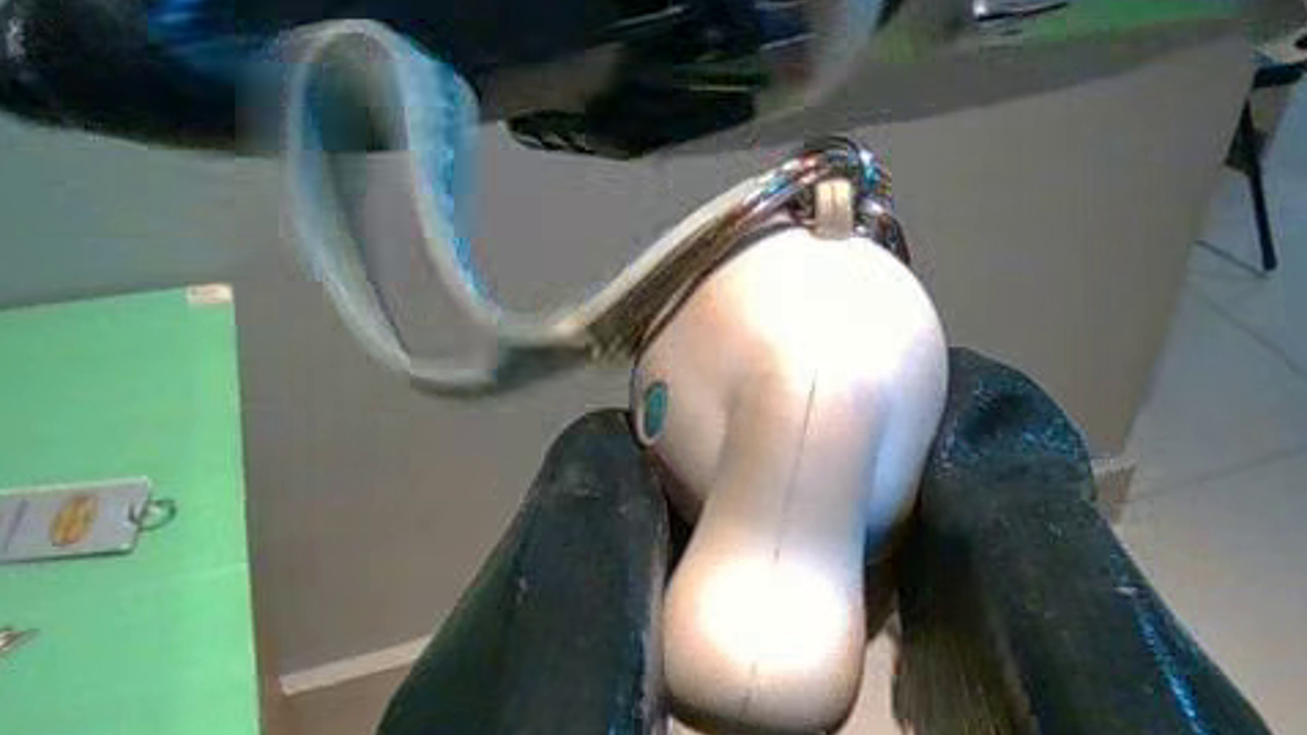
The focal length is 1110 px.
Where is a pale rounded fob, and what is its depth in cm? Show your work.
Location: (791, 389)
Opposite edges: (689, 720), (834, 238)
Size in the image = √((834 - 689)² + (720 - 238)²) = 503 px
Actual size ≈ 3.7 cm
Depth = focal length · actual size / size in the image = 1110 · 3.7 / 503 = 8.2 cm
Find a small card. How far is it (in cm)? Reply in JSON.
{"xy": [61, 520], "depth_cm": 54.2}
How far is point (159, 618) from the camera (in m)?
0.500
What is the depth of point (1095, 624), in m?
0.063
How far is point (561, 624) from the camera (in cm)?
6.5
